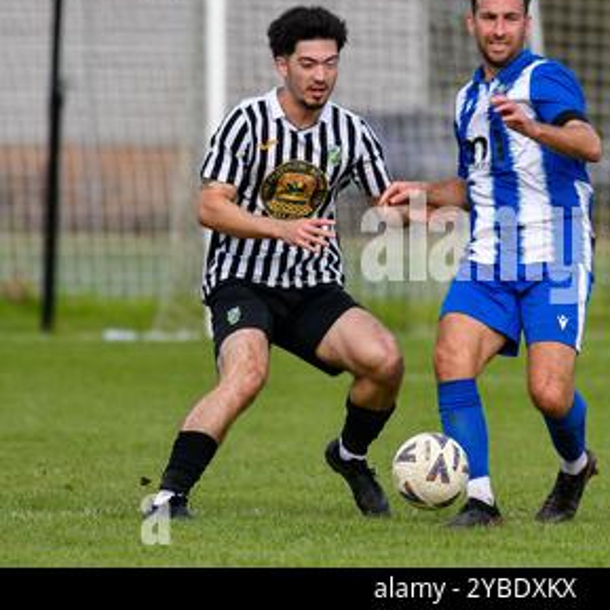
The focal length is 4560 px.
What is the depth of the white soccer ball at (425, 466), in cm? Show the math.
Edge pixels: (431, 432), (431, 509)
Actual span: about 28.4 cm
Span in pixels = 509 - 432 = 77 px
Depth = focal length * actual span / span in pixels = 4560 * 28.4 / 77 = 1681.9 cm
